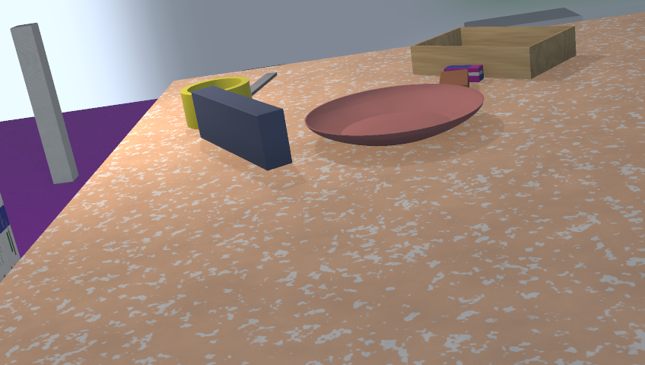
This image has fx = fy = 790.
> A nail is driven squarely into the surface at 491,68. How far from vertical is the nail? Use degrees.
90°.
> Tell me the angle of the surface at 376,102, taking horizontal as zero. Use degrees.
30°.
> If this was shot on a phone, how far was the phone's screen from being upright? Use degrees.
20°.
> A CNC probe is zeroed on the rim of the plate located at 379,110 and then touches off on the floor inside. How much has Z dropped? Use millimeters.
25 mm.
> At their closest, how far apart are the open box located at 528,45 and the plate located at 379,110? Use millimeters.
132 mm.
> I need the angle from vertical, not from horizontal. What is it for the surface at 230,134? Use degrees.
0°.
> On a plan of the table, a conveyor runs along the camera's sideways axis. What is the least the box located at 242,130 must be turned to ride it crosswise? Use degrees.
27°.
